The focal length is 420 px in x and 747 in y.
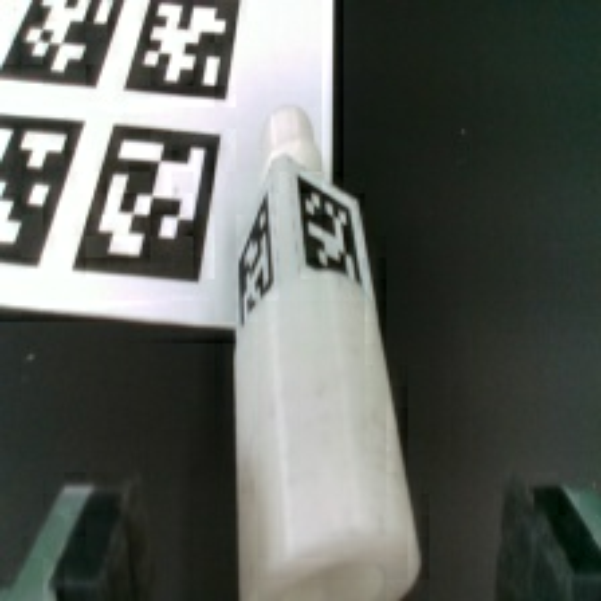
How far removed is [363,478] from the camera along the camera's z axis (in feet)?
0.29

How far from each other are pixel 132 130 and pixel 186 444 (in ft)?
0.31

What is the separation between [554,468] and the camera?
0.444ft

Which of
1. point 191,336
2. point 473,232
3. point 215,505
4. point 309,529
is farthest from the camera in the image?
point 473,232

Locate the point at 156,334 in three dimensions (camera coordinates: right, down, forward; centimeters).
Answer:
(-5.2, 0.8, 15.0)

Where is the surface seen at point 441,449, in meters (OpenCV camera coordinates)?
(0.044, 0.028, 0.137)

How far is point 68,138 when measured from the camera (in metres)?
0.18

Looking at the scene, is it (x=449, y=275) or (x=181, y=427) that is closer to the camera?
(x=181, y=427)

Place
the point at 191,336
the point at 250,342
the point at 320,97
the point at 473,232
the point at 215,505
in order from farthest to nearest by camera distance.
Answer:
the point at 320,97
the point at 473,232
the point at 191,336
the point at 215,505
the point at 250,342

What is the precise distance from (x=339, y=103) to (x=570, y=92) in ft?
0.37

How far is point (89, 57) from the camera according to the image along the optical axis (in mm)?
204

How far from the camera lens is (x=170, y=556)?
0.402 ft

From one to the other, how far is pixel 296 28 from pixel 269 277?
0.13 metres

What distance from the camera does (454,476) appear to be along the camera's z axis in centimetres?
13.4

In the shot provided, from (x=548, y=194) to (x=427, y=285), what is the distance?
6.3 cm

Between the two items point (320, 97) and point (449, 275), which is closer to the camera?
point (449, 275)

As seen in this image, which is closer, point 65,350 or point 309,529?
point 309,529

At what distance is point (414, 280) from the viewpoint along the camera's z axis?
0.531 feet

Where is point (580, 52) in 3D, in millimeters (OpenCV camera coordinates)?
(142, -71, 218)

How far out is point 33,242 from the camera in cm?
16.3

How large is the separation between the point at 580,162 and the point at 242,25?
0.534ft

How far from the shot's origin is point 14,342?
147 mm

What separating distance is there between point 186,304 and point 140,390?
0.02m
